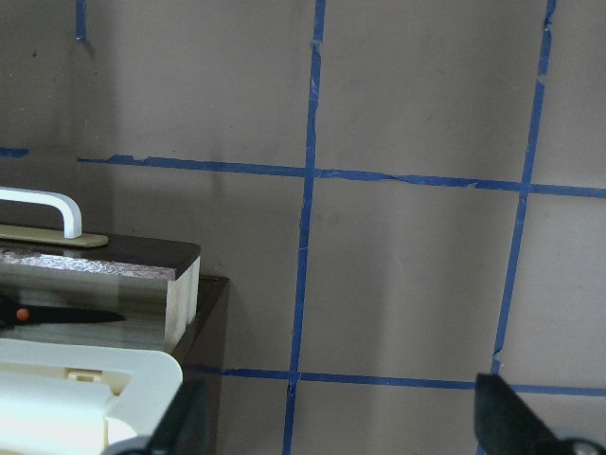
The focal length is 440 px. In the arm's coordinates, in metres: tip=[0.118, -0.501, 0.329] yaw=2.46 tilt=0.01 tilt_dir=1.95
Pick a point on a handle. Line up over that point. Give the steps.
Handle: at (63, 203)
Where the gripper would land: (313, 244)
Gap right in the image ≈ -0.207 m
Gap up in the image ≈ 0.059 m
Image right, in the arm's axes = (cos(yaw), sin(yaw)) = (cos(2.46), sin(2.46)) = (-0.777, 0.630)
Image up, in the arm's axes = (-sin(yaw), cos(yaw)) = (-0.630, -0.777)
Move = gap right * image right + gap up * image up = -0.207 * (-0.777, 0.630) + 0.059 * (-0.630, -0.777) = (0.124, -0.176) m
Goal = tip + move = (0.118, -0.501) + (0.124, -0.176) = (0.242, -0.677) m
Distance to move = sqrt(0.124^2 + (-0.176)^2) = 0.215 m
Lined up to begin with (within 0.02 m)? 0.215 >= 0.02, so no
